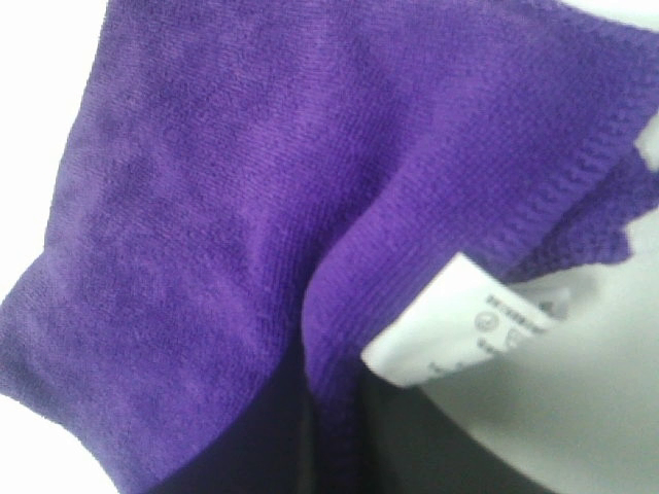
Operator: What is the true 3D distance from the surface at (284, 416) to the towel at (227, 207)? Roughly is fine.
Robot: I'd say 7 cm.
Operator: Tell me the distance between the surface at (382, 472) and the surface at (135, 422). Roughly is fine.
Robot: They're about 10 cm apart.
Operator: Estimate how far from the lens the towel at (227, 207) is. Roughly is fine.
Robot: Estimated at 14 cm.
Operator: Compute the depth of the surface at (72, 383) in camera coordinates. Roughly is fine.
Robot: Roughly 16 cm from the viewpoint.
Operator: Please identify which of the surface at (27, 169) and the surface at (284, 416) is nearest the camera.
Robot: The surface at (284, 416).
Operator: The surface at (394, 408) and the surface at (230, 160): which is further from the camera?
Robot: It's the surface at (230, 160).
Operator: What's the additional depth of the surface at (135, 422) compared with the surface at (382, 472)? Roughly is fine.
Robot: The surface at (135, 422) is 8 cm farther back.
Operator: I'm wondering how far the surface at (394, 408) is from the surface at (72, 383). Roughly is fine.
Robot: It comes to 12 cm.
